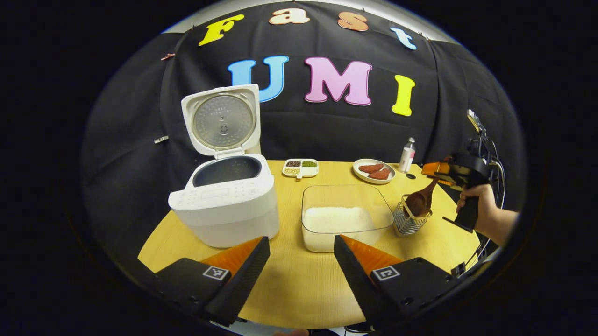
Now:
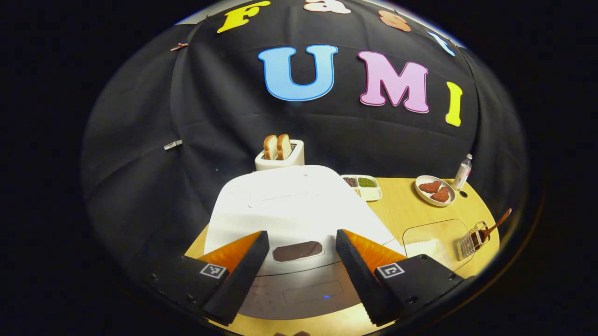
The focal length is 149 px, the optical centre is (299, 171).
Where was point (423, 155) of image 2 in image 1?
[370, 142]
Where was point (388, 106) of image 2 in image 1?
[330, 101]
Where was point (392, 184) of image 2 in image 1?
[332, 165]
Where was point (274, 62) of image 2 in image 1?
[239, 73]
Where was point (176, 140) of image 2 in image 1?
[164, 136]
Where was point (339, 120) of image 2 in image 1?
[287, 116]
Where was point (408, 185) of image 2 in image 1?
[348, 166]
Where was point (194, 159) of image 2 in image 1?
[177, 152]
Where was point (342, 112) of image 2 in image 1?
[290, 109]
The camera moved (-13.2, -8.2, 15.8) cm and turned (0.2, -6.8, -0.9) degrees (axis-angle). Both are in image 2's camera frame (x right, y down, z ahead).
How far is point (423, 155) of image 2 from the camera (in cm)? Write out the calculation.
Match in image 1: (370, 142)
Lens distortion: too large to triangulate
Depth by eye ≈ 54.7 cm
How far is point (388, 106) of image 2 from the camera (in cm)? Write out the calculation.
Match in image 1: (330, 101)
Lens distortion: too large to triangulate
Depth by eye ≈ 48.5 cm
